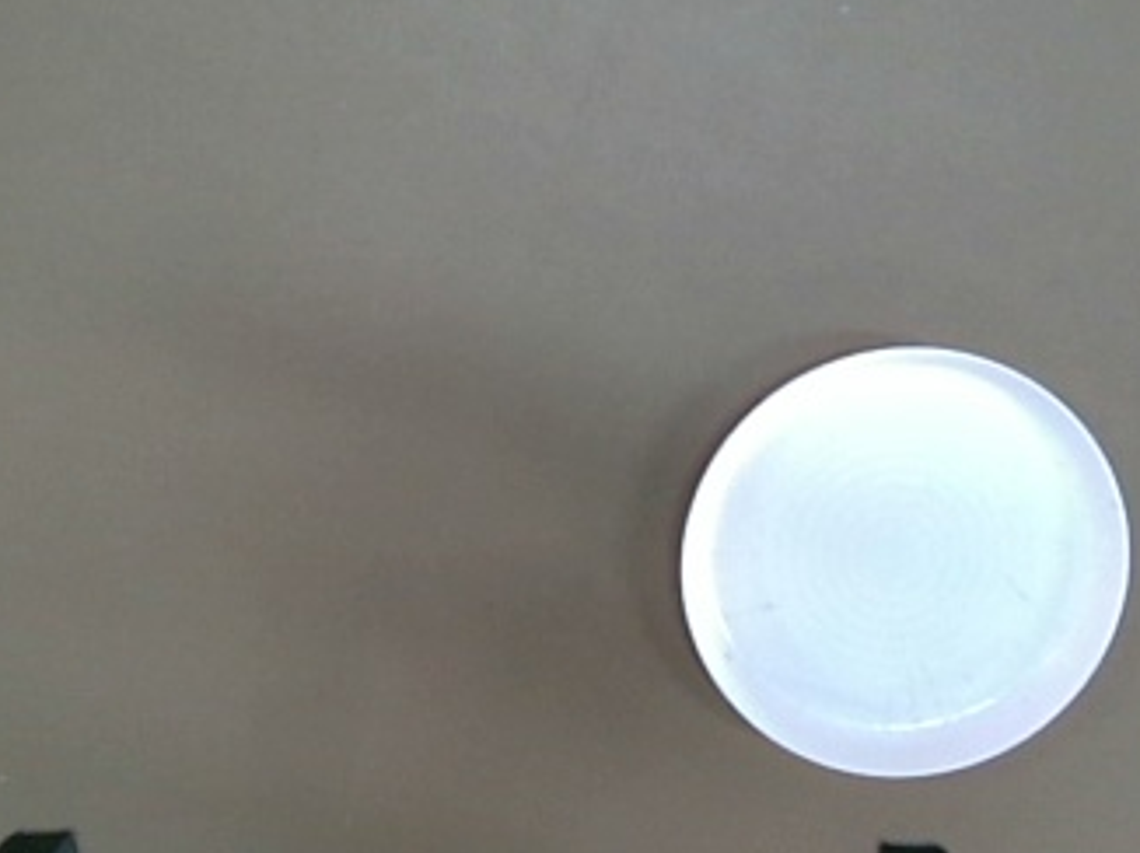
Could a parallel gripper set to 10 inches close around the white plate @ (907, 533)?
yes
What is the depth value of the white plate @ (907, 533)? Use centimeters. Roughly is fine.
57 centimeters
